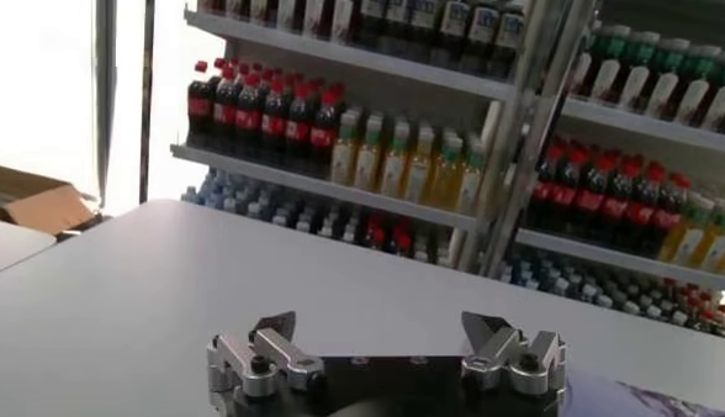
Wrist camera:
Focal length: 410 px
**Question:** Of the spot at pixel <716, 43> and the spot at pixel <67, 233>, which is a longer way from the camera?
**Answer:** Farther: the spot at pixel <67, 233>

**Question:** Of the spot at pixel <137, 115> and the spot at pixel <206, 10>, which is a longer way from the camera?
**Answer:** Farther: the spot at pixel <137, 115>

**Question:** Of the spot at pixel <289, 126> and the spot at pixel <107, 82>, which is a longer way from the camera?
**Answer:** Farther: the spot at pixel <107, 82>

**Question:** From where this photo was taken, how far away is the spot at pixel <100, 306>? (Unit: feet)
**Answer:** The spot at pixel <100, 306> sits about 1.3 ft away.

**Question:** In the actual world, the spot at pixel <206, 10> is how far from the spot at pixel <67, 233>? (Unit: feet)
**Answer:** About 4.4 ft.

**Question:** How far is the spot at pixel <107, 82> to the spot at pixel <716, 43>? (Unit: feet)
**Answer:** Straight line: 7.4 ft.

